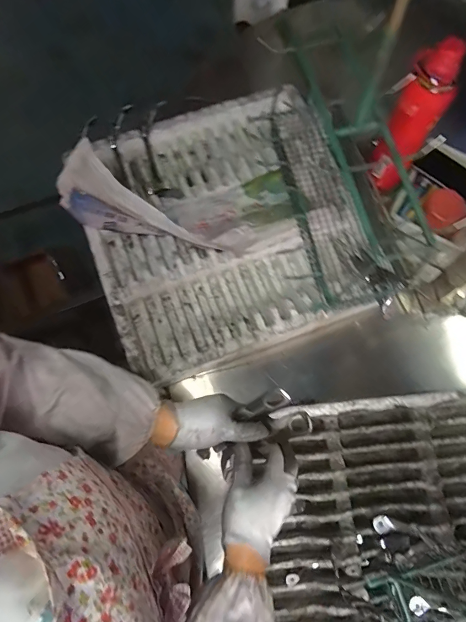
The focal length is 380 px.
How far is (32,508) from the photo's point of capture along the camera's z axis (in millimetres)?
210

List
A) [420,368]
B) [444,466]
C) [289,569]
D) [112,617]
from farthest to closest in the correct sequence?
[420,368]
[444,466]
[289,569]
[112,617]

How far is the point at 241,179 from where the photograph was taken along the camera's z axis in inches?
31.36

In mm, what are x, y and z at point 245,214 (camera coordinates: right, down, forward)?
(27, -201, 803)

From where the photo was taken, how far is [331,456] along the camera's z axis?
63.8cm

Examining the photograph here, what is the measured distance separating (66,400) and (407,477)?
59.0 centimetres

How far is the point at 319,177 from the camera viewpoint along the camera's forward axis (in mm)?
885

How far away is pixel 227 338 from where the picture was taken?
2.292 ft

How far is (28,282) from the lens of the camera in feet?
4.244

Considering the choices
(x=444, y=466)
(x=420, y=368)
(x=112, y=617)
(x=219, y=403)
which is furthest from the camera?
(x=420, y=368)

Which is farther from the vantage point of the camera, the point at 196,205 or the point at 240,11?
the point at 240,11

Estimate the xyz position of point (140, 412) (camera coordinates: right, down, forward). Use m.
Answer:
(-0.099, 0.109, 0.398)

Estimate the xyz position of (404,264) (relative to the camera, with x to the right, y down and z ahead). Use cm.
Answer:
(38.4, -10.4, 84.3)

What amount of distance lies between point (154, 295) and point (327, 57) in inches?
38.43

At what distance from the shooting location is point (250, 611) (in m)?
0.332

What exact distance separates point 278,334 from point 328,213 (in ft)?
1.140

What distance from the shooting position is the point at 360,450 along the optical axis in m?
0.666

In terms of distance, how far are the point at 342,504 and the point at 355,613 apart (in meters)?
0.154

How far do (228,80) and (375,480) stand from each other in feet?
3.499

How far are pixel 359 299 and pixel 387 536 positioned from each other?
1.393ft

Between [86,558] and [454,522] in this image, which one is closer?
[86,558]

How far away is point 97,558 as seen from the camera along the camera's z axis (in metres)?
0.217

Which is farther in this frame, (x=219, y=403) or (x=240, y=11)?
(x=240, y=11)
